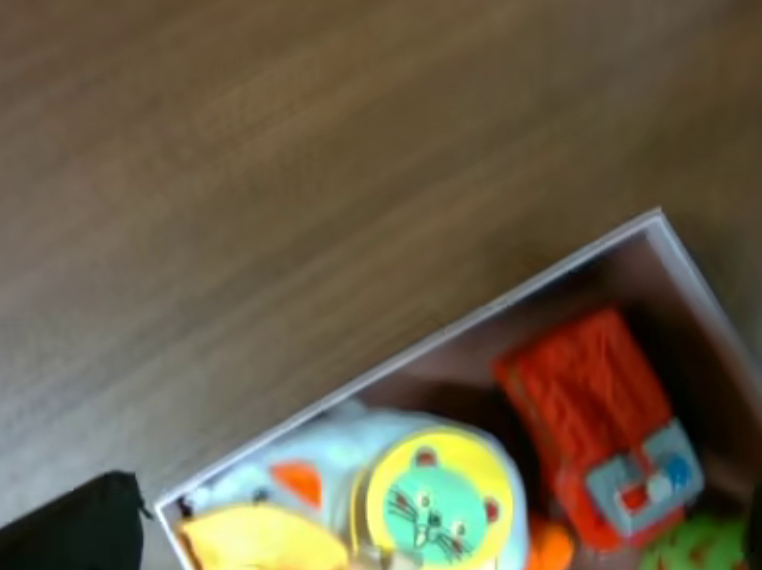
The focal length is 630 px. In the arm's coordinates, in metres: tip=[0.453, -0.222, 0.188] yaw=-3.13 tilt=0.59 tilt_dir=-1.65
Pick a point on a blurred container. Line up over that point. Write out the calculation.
Blurred container: at (420, 360)
Where the gripper would land: (422, 426)
Gap right in the picture ≈ 0.000 m
Gap up in the picture ≈ 0.023 m
Picture right, in the arm's axes = (cos(yaw), sin(yaw)) = (cos(-3.13), sin(-3.13)) = (-1.000, -0.012)
Picture up, in the arm's axes = (-sin(yaw), cos(yaw)) = (0.012, -1.000)
Move = gap right * picture right + gap up * picture up = 0.000 * (-1.000, -0.012) + 0.023 * (0.012, -1.000) = (0.000, -0.023) m
Goal = tip + move = (0.453, -0.222) + (0.000, -0.023) = (0.453, -0.245) m
Distance to move = sqrt(0.000^2 + (-0.023)^2) = 0.023 m
Already lined up (within 0.02 m)? 0.023 >= 0.02, so no
